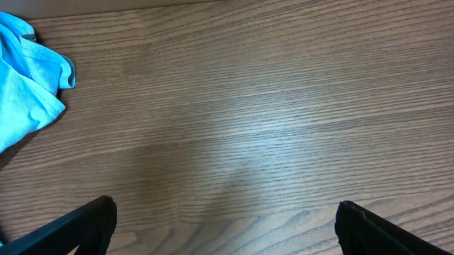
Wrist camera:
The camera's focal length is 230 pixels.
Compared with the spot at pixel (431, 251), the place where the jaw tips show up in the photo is higher.
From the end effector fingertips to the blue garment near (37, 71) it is 25.4 centimetres.
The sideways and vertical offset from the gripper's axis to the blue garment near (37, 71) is 19.4 centimetres to the left and 2.2 centimetres up.
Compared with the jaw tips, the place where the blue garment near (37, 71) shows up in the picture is higher.
